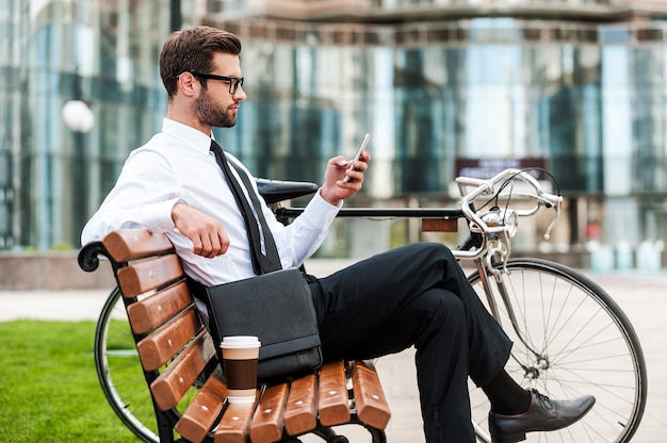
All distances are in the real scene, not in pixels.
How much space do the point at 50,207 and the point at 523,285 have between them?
24.2 metres

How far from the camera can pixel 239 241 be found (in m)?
3.07

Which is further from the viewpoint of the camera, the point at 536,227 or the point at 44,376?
the point at 536,227

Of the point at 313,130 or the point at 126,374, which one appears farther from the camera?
the point at 313,130

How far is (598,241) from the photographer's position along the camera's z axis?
35.5 meters

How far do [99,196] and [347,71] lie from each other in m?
12.9

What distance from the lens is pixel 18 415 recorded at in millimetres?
4812

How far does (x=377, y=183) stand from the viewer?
35.8 m

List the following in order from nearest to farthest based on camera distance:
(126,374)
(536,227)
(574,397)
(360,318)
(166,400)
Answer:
(166,400) < (360,318) < (574,397) < (126,374) < (536,227)

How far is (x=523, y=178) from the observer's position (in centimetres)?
371

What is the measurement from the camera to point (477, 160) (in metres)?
35.0

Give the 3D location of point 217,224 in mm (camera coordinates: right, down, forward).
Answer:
(-337, 8, 2580)

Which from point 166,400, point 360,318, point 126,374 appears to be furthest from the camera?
point 126,374

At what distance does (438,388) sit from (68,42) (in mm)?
25957

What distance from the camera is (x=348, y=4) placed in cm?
3925

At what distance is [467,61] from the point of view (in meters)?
35.9

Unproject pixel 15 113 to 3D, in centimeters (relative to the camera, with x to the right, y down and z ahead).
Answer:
(-939, -319, 2614)

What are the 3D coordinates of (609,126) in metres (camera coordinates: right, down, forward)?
(11.03, -3.81, 35.34)

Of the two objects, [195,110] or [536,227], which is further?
[536,227]

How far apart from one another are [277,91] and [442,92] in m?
6.69

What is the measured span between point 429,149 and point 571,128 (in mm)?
5692

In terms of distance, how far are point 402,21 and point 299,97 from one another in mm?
6726

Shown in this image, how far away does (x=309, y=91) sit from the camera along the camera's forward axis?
119 feet
